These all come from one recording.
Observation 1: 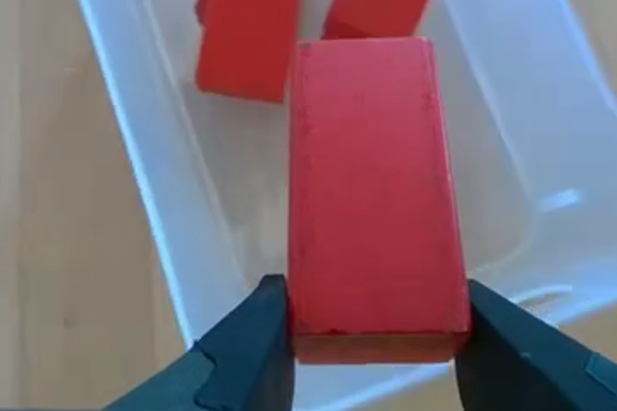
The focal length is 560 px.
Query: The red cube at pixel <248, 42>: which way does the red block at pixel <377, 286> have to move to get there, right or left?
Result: left
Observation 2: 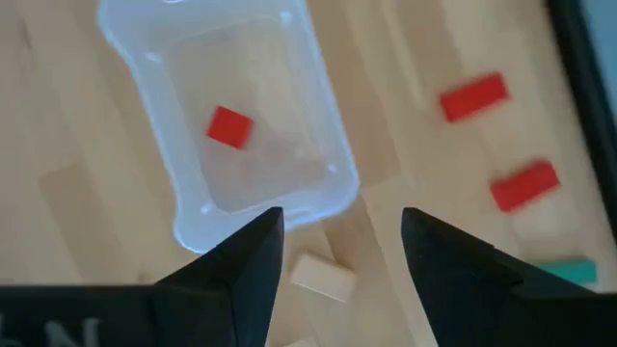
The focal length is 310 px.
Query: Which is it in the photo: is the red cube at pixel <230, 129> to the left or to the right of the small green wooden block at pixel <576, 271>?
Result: left
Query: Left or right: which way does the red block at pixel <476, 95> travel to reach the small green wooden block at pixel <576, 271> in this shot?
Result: right
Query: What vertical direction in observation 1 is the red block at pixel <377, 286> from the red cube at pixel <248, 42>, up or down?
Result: down
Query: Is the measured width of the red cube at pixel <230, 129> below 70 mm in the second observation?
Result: yes
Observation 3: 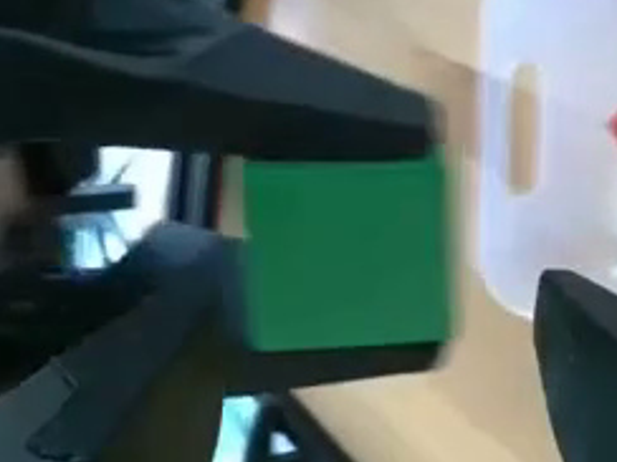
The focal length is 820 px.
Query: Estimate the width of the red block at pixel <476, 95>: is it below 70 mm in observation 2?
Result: yes
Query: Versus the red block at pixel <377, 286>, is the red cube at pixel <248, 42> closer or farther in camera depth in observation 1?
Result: farther
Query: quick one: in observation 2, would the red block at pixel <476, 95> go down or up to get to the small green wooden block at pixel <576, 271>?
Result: down
